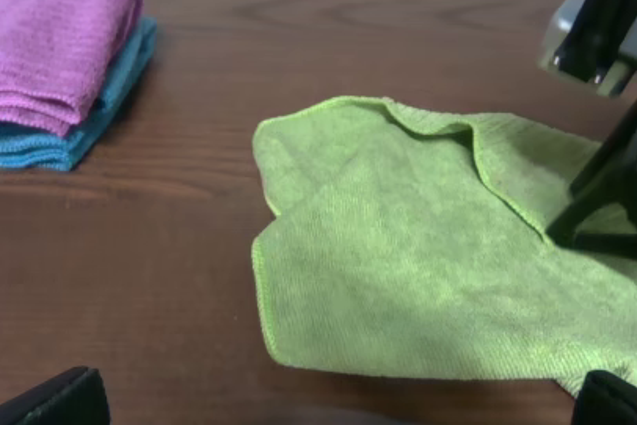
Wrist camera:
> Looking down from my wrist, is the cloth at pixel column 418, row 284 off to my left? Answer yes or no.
No.
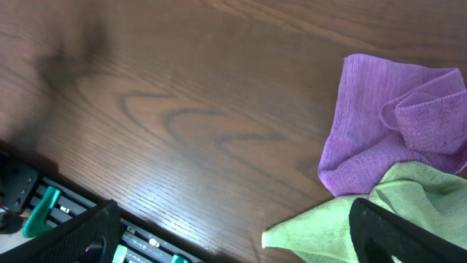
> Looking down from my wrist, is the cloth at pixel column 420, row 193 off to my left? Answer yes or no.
No.
